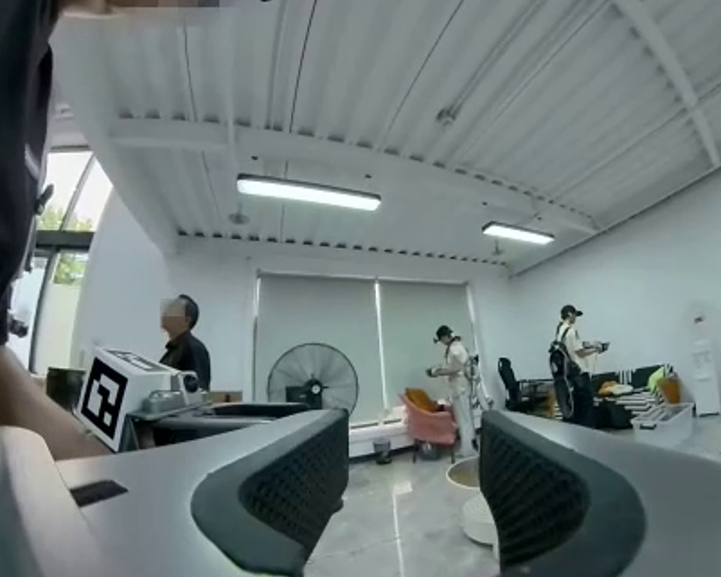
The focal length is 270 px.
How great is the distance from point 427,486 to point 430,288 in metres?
2.952

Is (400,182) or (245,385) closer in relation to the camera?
(400,182)

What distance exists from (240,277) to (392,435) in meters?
2.865

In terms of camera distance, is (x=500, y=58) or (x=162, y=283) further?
(x=162, y=283)

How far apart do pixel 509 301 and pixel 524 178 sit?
2.915 m

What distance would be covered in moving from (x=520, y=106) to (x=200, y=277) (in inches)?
153.97

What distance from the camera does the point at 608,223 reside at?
2.710 meters

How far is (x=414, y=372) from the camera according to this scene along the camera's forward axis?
13.000ft

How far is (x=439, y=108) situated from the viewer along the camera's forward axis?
5.438 ft

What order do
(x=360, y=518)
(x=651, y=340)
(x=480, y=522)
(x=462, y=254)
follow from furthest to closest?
(x=462, y=254)
(x=651, y=340)
(x=360, y=518)
(x=480, y=522)

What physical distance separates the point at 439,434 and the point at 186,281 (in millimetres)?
3619

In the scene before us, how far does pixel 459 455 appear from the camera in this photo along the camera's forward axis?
2.740 metres

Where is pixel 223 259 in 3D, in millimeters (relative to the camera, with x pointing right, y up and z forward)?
(-1824, 368, 3518)

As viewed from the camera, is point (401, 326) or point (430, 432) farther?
point (401, 326)

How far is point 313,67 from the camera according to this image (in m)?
1.405

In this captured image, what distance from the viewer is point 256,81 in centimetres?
148.5

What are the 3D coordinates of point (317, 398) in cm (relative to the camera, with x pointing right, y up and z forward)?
(-38.9, -94.2, 229.0)

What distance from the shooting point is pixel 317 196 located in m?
2.160

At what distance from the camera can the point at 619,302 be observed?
2671 mm

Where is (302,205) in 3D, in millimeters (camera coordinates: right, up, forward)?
(-637, 885, 2883)

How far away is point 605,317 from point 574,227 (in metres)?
1.416

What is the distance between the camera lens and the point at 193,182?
240.2 centimetres

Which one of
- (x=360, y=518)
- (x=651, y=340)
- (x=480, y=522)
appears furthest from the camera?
(x=651, y=340)
